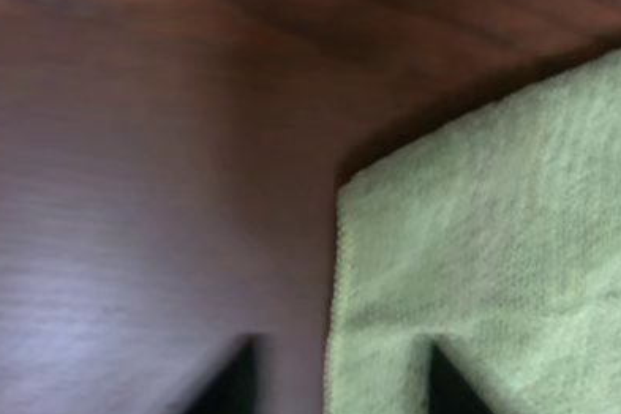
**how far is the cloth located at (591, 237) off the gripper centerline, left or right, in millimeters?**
right by 98 mm

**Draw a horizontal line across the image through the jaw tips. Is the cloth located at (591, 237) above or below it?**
above

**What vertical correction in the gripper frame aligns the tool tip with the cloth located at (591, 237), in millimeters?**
down by 34 mm

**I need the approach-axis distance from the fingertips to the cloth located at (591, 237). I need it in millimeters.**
95 mm

